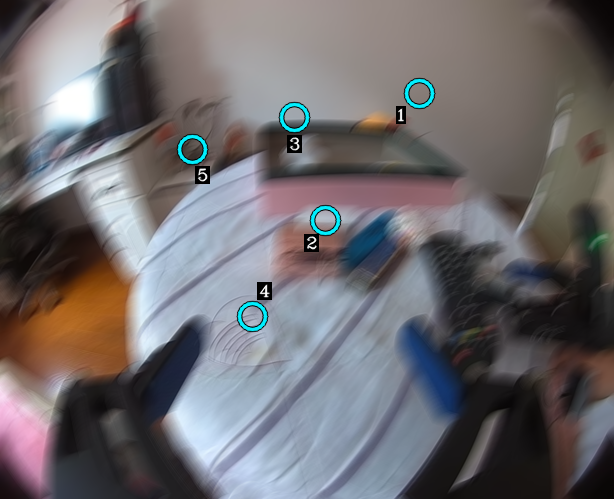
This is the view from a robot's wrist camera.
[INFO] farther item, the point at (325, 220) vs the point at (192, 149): the point at (192, 149)
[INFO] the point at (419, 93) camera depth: 1124 millimeters
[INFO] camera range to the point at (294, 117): 1182 millimeters
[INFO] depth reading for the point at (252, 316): 173 millimeters
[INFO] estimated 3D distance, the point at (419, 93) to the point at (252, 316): 1641 millimeters
